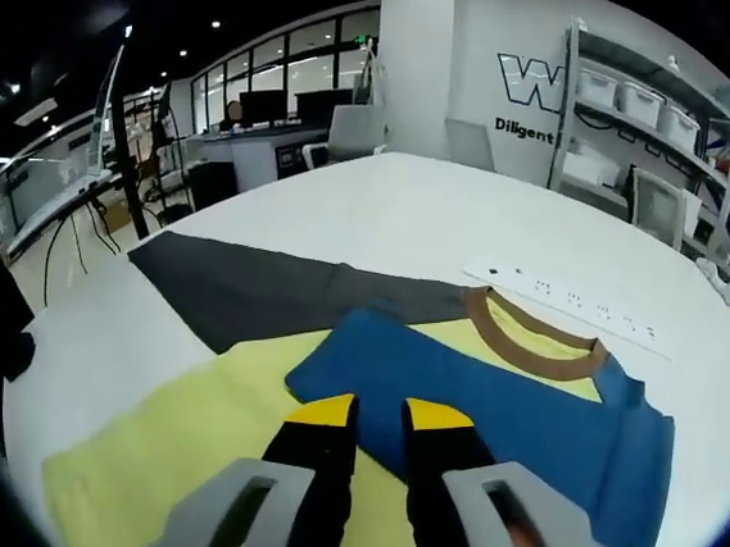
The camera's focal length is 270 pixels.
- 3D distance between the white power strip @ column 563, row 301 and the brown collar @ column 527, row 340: 9.3 centimeters
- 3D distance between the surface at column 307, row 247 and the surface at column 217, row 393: 19.7 centimeters
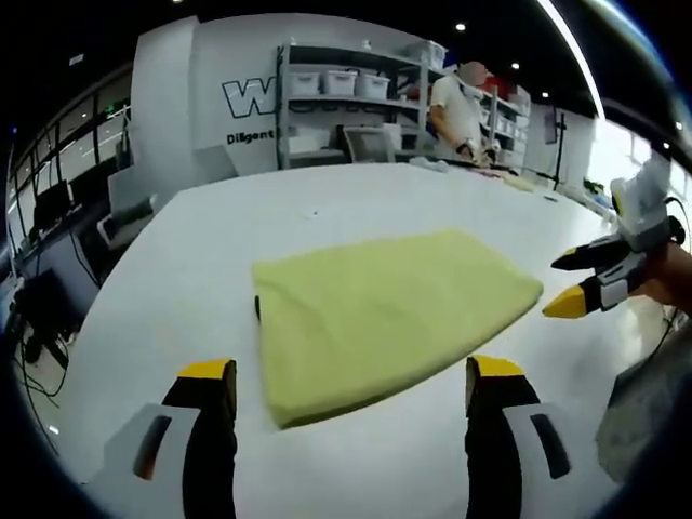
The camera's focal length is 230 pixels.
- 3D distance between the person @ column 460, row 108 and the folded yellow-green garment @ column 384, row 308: 154.7 centimeters
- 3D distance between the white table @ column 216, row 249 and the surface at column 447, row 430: 40.6 centimeters
